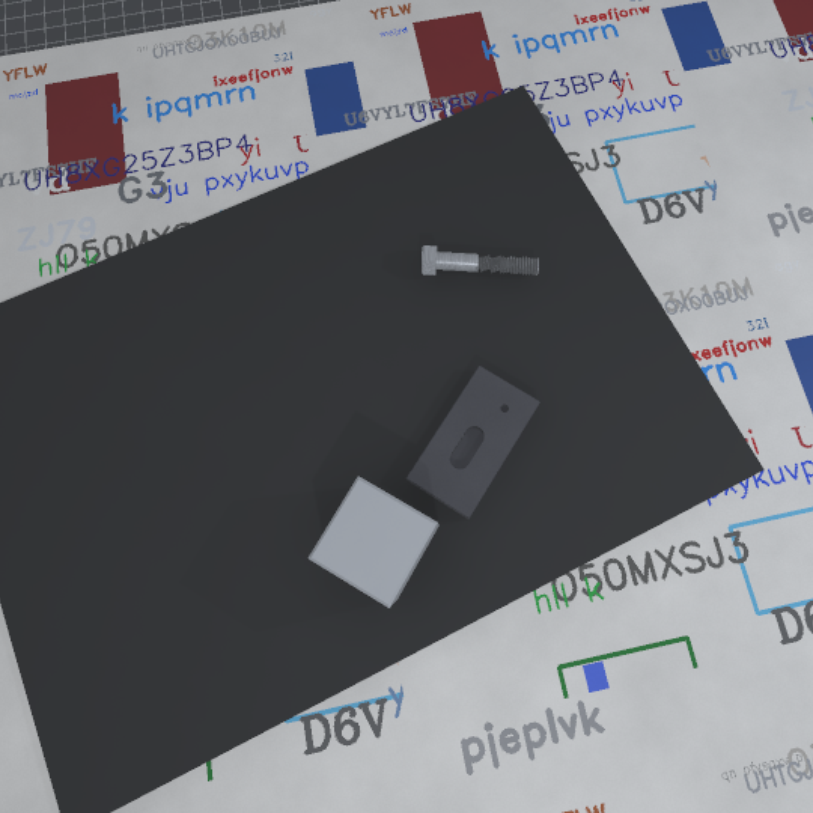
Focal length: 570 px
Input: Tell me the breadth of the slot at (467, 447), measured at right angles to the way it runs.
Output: Around 1.0 centimetres
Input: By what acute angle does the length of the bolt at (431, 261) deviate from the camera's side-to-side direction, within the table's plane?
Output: Around 5 deg
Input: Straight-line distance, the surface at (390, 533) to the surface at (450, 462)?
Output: Around 5.9 centimetres
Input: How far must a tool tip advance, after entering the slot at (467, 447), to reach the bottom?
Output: Around 0.6 centimetres
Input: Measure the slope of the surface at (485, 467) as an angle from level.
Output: Around 0 deg
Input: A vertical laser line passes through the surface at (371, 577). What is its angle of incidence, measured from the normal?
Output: Around 0 deg
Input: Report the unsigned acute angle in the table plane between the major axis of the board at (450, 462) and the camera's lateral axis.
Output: Around 57 deg
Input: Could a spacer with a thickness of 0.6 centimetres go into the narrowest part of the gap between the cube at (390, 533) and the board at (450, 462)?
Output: Yep
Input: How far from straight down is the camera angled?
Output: Around 15 deg
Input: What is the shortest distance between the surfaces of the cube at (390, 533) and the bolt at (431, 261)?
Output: Around 11.9 centimetres
